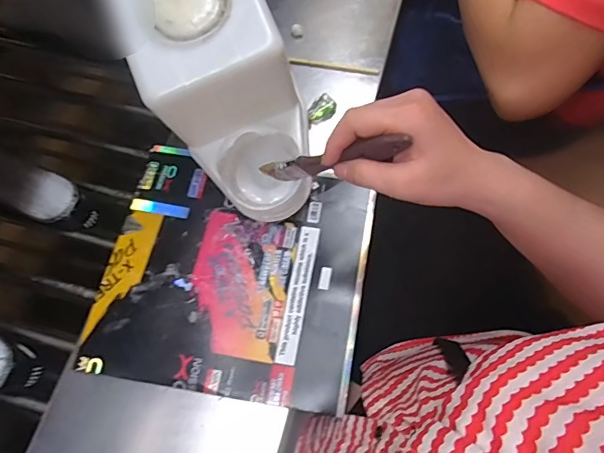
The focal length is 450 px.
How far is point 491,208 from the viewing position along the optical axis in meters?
0.334

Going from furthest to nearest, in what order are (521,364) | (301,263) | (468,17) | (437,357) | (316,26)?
(316,26) > (301,263) > (437,357) > (468,17) > (521,364)

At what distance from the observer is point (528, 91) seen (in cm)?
37.2

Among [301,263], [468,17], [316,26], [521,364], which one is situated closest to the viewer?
[521,364]

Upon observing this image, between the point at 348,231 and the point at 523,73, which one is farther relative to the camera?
the point at 348,231

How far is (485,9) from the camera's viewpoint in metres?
0.371

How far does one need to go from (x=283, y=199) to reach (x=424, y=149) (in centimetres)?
21.0

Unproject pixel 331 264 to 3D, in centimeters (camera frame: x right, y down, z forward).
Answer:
(3.4, 4.3, 50.3)

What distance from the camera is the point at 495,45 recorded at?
369 millimetres

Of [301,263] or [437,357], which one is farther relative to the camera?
[301,263]

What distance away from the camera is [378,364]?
52.4 cm

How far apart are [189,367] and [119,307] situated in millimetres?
102

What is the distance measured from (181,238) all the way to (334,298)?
0.619 ft

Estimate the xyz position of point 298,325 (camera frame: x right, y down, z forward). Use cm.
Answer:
(-0.3, 10.6, 47.8)

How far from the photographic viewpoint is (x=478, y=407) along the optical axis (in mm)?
250

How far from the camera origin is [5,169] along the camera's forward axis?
57.2cm

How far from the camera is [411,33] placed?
0.687 m

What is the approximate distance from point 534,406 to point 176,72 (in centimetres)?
35.3

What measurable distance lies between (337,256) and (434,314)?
10.05 inches

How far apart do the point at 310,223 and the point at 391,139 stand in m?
0.226

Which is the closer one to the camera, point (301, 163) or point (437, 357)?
point (301, 163)

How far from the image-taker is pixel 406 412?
37.5cm

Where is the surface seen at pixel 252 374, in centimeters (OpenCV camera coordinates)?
(-5.1, 15.3, 46.5)
